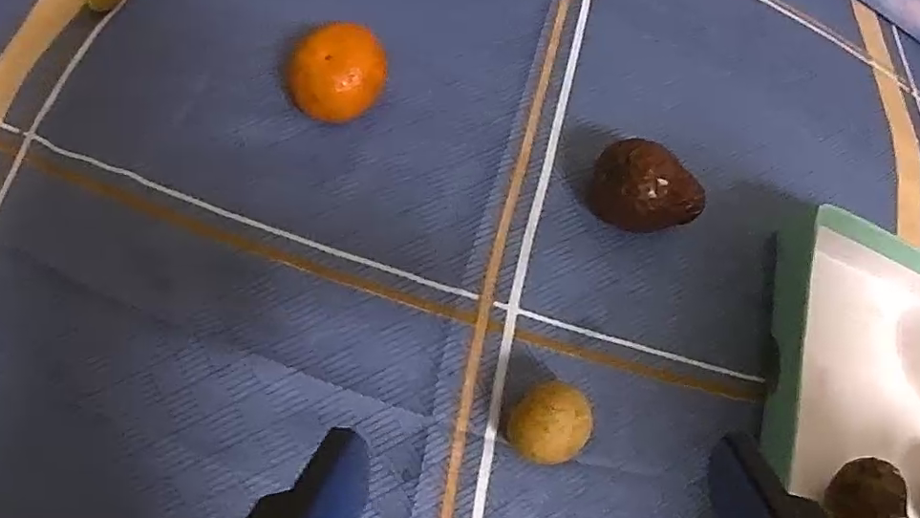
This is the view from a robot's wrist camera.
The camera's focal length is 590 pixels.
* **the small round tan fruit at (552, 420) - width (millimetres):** 24
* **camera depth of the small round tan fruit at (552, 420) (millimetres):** 169
